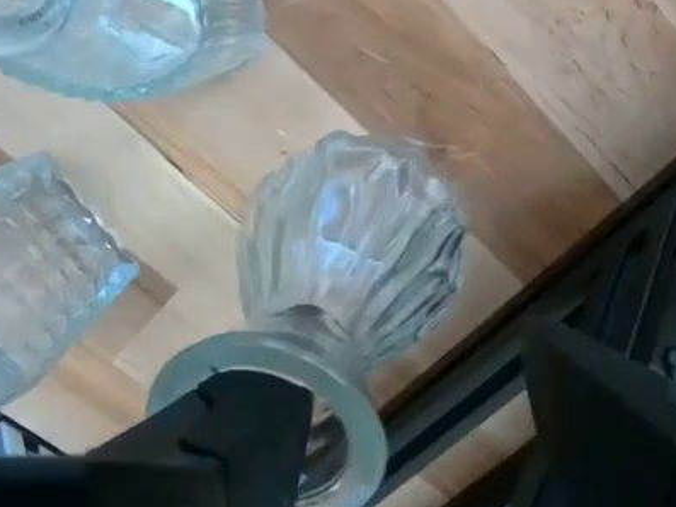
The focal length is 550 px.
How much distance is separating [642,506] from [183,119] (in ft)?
0.526

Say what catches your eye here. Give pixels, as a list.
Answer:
- clear vase (349, 262)

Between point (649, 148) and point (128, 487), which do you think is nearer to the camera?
point (128, 487)

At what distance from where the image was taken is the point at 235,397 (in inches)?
2.84

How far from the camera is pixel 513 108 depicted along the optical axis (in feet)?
0.563

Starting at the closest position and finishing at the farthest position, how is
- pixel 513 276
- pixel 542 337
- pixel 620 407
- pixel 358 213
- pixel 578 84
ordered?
pixel 620 407 → pixel 542 337 → pixel 358 213 → pixel 578 84 → pixel 513 276

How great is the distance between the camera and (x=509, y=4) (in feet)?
0.526

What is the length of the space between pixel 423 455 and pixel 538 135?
0.401 ft

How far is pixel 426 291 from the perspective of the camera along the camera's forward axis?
11.9 cm

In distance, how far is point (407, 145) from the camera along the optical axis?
178 mm

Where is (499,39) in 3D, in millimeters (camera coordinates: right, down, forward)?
(49, -65, 164)

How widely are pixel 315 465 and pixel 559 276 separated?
124mm

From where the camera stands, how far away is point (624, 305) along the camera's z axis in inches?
5.95

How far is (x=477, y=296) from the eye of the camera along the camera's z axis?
198 mm

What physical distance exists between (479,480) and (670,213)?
133mm

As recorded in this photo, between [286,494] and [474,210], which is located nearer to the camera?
[286,494]

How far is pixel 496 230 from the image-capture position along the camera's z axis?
7.40 inches

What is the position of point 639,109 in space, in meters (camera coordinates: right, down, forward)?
(0.096, -0.046, 0.169)
